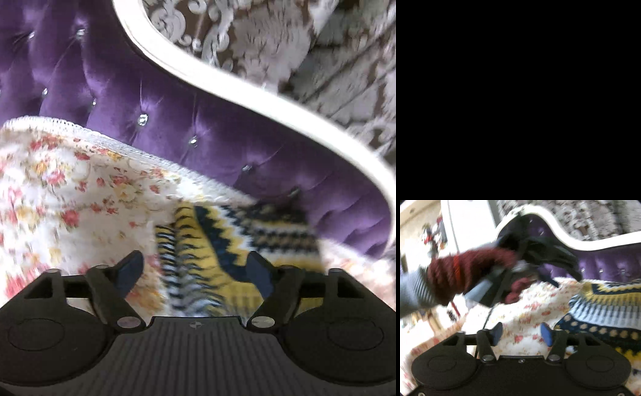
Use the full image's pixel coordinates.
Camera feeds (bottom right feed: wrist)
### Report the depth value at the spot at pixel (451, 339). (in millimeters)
73 mm

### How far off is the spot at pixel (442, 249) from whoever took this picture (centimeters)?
76.3 cm

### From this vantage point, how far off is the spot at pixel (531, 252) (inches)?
7.1 in

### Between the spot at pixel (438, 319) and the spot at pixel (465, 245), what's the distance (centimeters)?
99.9 cm

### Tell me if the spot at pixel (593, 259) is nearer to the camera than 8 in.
No

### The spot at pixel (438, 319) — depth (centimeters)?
112.4 cm

